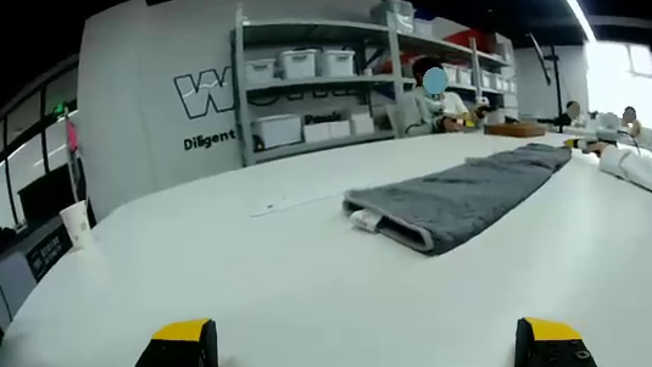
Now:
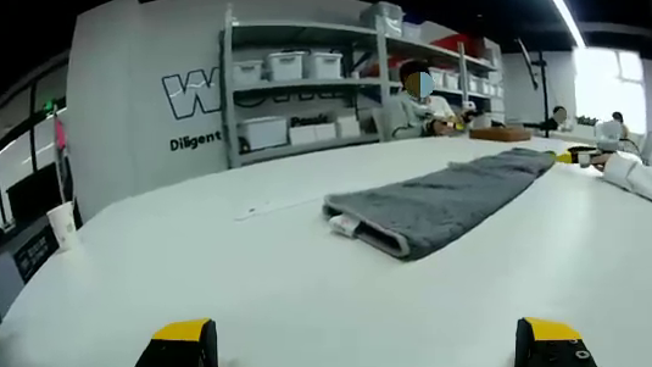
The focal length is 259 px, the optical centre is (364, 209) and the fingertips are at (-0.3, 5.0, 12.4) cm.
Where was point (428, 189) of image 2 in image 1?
[446, 184]
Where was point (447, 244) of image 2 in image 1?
[470, 238]
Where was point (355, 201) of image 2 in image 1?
[375, 197]
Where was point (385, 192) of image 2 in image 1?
[406, 186]
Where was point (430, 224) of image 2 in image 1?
[454, 218]
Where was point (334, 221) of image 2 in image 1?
[356, 216]
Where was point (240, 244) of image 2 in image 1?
[258, 240]
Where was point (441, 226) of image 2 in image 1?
[464, 220]
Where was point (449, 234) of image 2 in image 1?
[471, 228]
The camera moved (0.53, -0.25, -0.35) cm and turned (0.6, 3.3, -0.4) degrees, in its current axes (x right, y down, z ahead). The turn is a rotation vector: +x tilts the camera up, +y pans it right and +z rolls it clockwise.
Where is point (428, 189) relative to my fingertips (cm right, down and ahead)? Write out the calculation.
Same point in image 1: (446, 184)
Lens distortion: small
Without the rotation = (446, 184) rotated by (-0.6, -3.3, 0.4) degrees = (430, 188)
Parallax in x = 430 - 428 = 2 px, too small to triangulate
Depth by eye ≈ 35.9 cm
Right of the camera = (x - centre x) × depth / focal length = (428 - 364) × 35.9 / 259 = 8.9 cm
Down from the camera = (y - centre y) × depth / focal length = (189 - 209) × 35.9 / 259 = -2.8 cm
Offset = (right, down, depth) - fingertips = (8.9, -2.8, 35.9) - (-0.3, 5.0, 12.4) = (9.2, -7.8, 23.5) cm
Between the fingers? no
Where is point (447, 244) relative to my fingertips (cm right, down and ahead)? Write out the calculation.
Same point in image 1: (470, 238)
Lens distortion: small
Without the rotation = (470, 238) rotated by (-0.6, -3.3, 0.4) degrees = (453, 241)
Parallax in x = 453 - 447 = 6 px, too small to triangulate
Depth by eye ≈ 22.6 cm
Right of the camera ≈ 7.6 cm
Down from the camera ≈ 3.2 cm
Offset = (right, down, depth) - fingertips = (7.6, 3.2, 22.6) - (-0.3, 5.0, 12.4) = (7.9, -1.8, 10.2) cm
Between the fingers? no
